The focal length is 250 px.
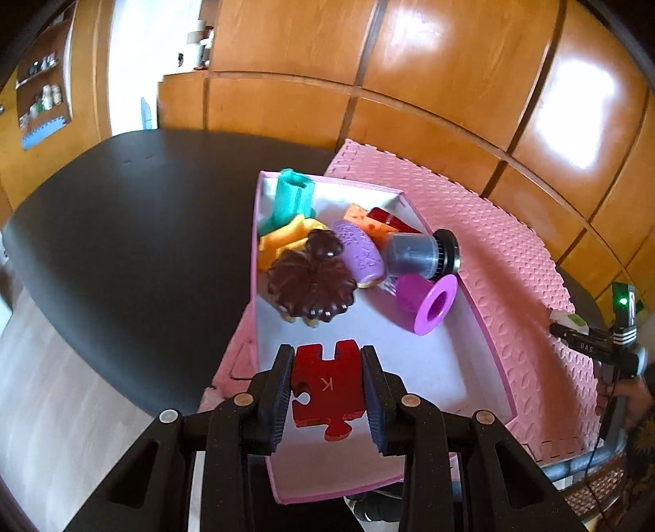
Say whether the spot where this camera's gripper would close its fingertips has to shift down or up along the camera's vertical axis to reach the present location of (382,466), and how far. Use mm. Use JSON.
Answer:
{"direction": "down", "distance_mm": 81}

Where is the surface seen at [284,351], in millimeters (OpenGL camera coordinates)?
(-18, -29, -108)

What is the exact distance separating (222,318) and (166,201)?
0.229 meters

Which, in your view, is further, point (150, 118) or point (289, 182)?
point (150, 118)

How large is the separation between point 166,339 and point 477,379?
0.272 m

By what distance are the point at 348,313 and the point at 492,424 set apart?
0.148 metres

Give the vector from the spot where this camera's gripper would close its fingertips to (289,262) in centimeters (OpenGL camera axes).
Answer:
(-2.5, 5.1, -3.8)

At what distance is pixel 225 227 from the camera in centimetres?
27.5

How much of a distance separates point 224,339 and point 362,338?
108 mm

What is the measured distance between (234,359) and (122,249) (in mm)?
216

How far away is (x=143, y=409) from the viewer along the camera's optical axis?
0.139 m

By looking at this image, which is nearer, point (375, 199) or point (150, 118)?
point (375, 199)

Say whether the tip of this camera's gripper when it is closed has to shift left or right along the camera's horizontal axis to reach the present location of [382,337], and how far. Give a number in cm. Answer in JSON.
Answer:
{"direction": "right", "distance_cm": 4.5}

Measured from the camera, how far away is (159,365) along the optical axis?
162mm

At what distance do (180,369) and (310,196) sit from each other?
181 millimetres

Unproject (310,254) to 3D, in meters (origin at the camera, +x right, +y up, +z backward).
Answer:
(-0.009, 0.019, -0.150)

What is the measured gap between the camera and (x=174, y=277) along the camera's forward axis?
217mm

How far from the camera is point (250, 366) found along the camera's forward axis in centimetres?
15.9

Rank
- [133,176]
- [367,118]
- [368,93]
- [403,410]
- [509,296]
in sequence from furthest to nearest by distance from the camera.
[367,118] → [368,93] → [133,176] → [509,296] → [403,410]

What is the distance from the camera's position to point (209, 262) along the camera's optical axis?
0.774ft

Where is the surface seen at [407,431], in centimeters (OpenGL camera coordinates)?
(2.5, -4.5, -6.6)

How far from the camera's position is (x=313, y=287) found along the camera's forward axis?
0.160m

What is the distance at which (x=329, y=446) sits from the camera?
0.133m

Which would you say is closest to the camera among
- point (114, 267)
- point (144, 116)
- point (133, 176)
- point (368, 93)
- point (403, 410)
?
point (403, 410)

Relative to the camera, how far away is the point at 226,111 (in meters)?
0.497

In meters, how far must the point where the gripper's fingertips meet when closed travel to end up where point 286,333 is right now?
0.053
